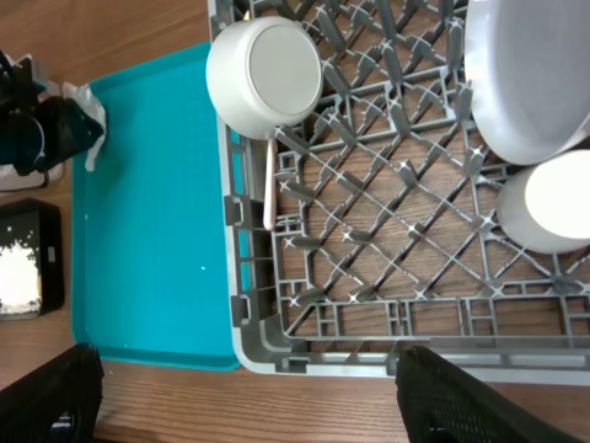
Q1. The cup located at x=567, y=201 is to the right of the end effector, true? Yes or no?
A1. yes

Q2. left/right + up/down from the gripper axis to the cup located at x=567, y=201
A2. right 20.3 centimeters / down 2.3 centimeters

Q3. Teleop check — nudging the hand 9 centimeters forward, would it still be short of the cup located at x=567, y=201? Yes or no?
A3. yes

